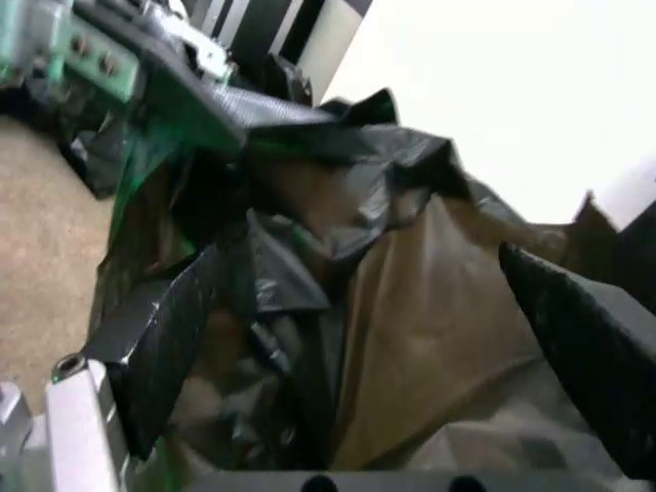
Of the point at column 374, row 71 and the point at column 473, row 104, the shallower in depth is the point at column 473, row 104.
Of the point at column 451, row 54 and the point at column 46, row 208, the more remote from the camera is the point at column 451, row 54.
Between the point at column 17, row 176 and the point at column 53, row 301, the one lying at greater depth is the point at column 17, row 176.
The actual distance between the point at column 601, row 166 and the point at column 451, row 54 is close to 27.4 cm.
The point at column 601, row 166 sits 40.9 cm from the camera.
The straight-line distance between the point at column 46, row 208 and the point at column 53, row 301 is 13.4 cm.
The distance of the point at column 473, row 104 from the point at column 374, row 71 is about 23.2 cm.
